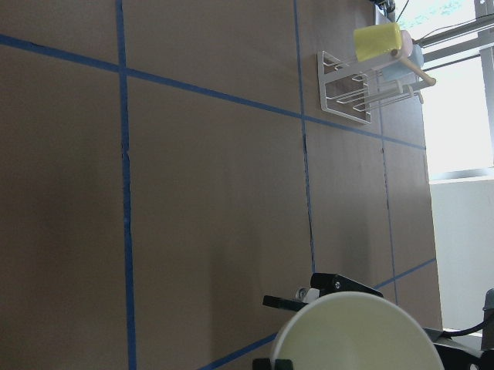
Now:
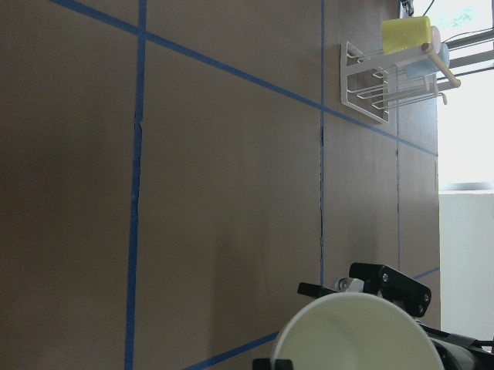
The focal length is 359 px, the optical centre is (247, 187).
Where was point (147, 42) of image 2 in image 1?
[128, 78]
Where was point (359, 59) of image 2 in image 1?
[336, 66]
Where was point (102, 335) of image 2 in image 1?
[106, 350]
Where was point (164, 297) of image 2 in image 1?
[161, 311]
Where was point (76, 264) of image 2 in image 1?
[78, 287]
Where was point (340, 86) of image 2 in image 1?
[319, 94]
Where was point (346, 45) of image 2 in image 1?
[322, 54]
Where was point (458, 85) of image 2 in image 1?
[433, 84]
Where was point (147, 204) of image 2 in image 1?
[139, 226]
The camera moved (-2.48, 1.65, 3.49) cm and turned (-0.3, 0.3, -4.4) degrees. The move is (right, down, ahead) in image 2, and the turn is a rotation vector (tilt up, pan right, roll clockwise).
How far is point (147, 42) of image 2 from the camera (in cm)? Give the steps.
In image 1: (128, 78)
Lens distortion: small
Corrected for the turn = (128, 78) rotated by (0.3, -0.3, 4.4) degrees = (135, 67)
Parallax in y = 67 - 42 = 25 px
Pixels from centre = 67 - 187 = -120 px
Depth = (focal length * move down - pixels from centre * move ahead) / parallax = (359 * 1.65 - (-120) * 3.49) / 25 = (592.35 - (-418.8)) / 25 = 1011.15 / 25 = 40.4 cm
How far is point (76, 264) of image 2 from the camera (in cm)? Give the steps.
In image 1: (78, 287)
Lens distortion: small
Corrected for the turn = (78, 287) rotated by (0.3, -0.3, 4.4) degrees = (69, 272)
Parallax in y = 272 - 264 = 8 px, too small to triangulate
Depth by eye ≈ 34.4 cm
